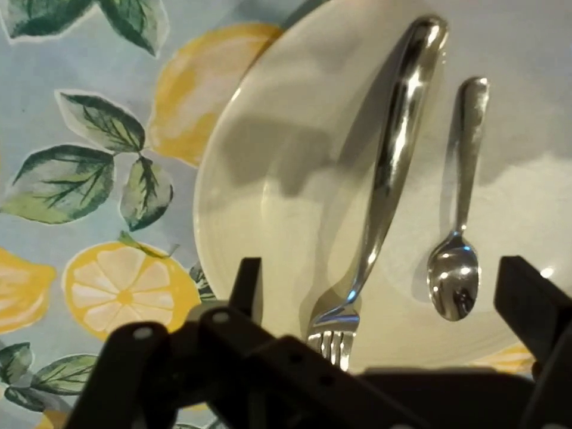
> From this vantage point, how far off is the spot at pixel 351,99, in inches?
7.4 inches.
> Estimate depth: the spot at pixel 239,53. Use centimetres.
18.2 centimetres or so.
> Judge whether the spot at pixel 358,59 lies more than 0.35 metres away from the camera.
No.
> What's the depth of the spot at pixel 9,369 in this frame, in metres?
Approximately 0.275 metres.
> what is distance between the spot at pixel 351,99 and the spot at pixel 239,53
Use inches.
They're about 2.0 inches apart.
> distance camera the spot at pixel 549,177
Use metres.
I'd estimate 0.213 metres.
